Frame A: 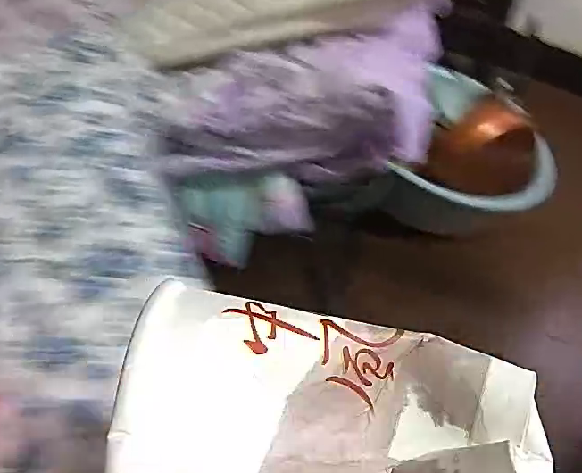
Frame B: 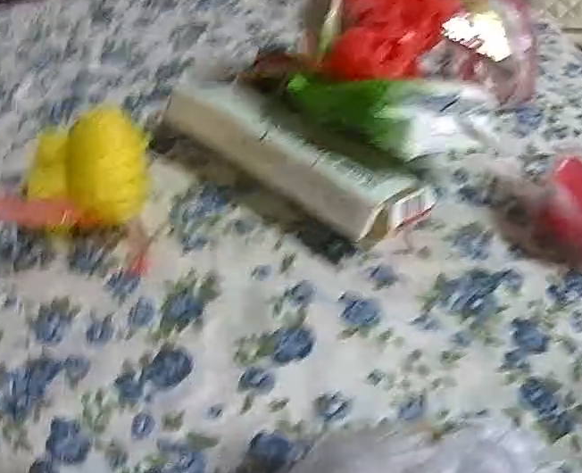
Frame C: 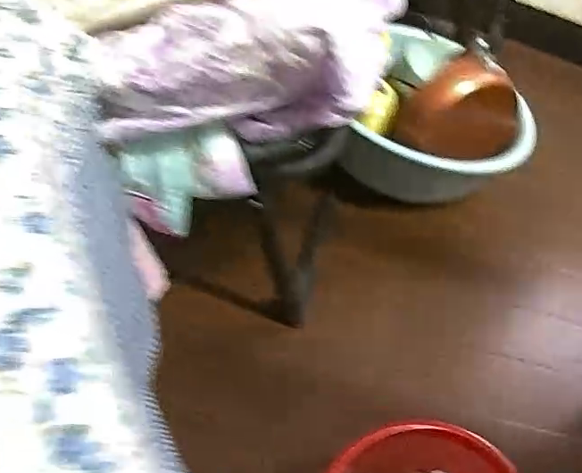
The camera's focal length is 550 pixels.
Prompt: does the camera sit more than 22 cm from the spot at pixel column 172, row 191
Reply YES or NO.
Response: YES

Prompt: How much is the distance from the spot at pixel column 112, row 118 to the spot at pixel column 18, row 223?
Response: About 32.0 cm.

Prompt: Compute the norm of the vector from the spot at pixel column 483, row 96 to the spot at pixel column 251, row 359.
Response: ~51.6 cm

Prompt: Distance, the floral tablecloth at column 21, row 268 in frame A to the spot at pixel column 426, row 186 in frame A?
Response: roughly 67.6 cm

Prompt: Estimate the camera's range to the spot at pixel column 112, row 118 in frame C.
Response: I'd estimate 49.6 cm.

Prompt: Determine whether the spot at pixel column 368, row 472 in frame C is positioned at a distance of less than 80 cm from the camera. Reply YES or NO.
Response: YES

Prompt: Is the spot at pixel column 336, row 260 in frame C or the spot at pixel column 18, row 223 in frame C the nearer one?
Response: Should be the spot at pixel column 18, row 223 in frame C.

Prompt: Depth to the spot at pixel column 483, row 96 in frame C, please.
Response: Estimated at 78.7 cm.

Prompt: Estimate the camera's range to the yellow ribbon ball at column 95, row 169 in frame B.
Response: The depth is 18.2 cm.

